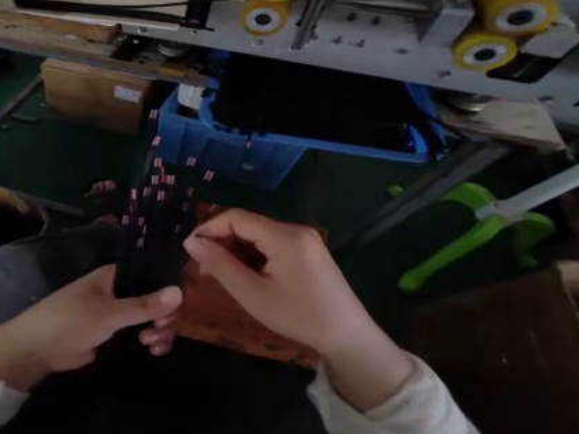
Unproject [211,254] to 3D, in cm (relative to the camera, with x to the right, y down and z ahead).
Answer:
(-4.9, 3.1, 28.2)

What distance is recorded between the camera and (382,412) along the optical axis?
302mm

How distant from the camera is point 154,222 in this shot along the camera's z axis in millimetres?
287

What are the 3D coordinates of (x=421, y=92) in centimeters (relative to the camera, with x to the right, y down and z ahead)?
(13.8, -17.7, 50.0)

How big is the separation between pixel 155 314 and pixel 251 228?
95mm

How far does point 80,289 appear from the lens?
288mm

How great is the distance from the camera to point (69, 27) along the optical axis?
0.44m

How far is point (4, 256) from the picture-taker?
1.731 feet

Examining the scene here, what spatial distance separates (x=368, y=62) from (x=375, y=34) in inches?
1.53

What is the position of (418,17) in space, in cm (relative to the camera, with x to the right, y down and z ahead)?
(9.8, -19.7, 33.5)

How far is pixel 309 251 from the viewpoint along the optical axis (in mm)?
282

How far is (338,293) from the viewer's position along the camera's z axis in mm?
293

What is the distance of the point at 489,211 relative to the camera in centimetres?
132.4

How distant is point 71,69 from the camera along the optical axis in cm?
99.8
